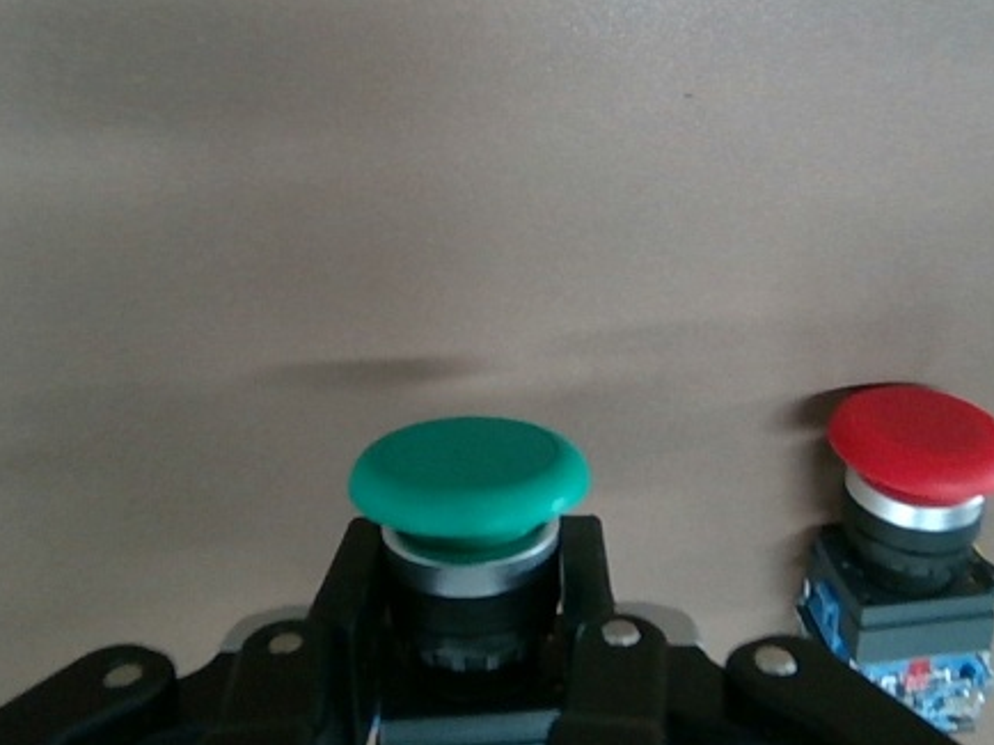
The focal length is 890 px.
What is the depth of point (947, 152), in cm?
19.0
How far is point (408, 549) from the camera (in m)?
0.13
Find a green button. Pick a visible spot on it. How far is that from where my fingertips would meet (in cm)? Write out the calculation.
Where the fingertips would meet: pixel (473, 565), depth ≈ 16.4 cm
Green button: pixel (468, 484), depth ≈ 13.3 cm
Forward = object depth − fingertip depth = 13.3 − 16.4 = -3.1 cm
Right of the fingertips ≈ 0.1 cm
Down from the fingertips ≈ -2.3 cm
Total distance = √(forward² + right² + down²) = √((-3.1)² + 0.1² + (-2.3)²) = 3.9 cm
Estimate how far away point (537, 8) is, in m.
0.17
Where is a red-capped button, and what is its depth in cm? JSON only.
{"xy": [926, 445], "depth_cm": 18.5}
